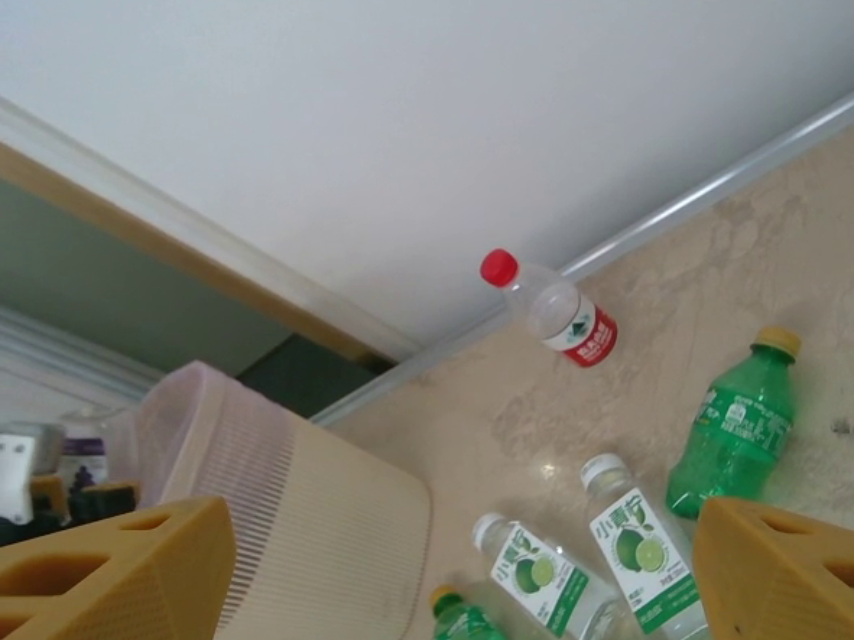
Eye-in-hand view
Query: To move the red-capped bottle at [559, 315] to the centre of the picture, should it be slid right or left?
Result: Left.
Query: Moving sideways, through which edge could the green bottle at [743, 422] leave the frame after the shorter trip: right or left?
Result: Right.
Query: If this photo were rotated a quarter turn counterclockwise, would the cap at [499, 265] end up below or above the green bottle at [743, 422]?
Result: Below.
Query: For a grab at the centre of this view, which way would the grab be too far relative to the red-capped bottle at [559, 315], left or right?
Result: Left.
